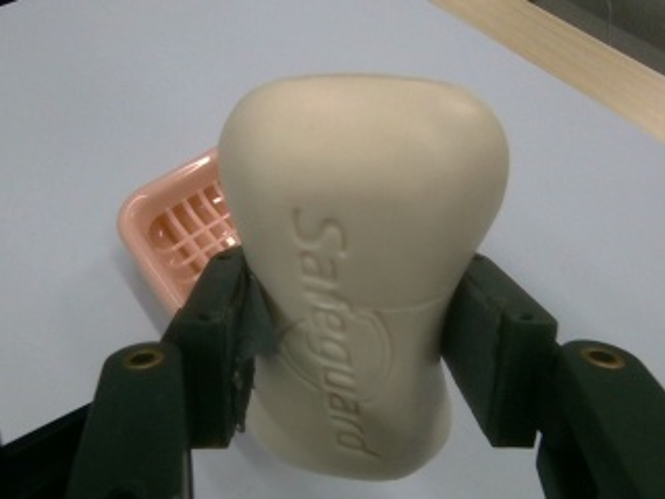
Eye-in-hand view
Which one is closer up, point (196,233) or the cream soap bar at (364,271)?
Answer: The cream soap bar at (364,271) is nearer.
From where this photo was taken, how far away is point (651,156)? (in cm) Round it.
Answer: Estimated at 27 cm.
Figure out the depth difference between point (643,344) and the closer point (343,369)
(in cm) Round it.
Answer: Depth difference is 13 cm.
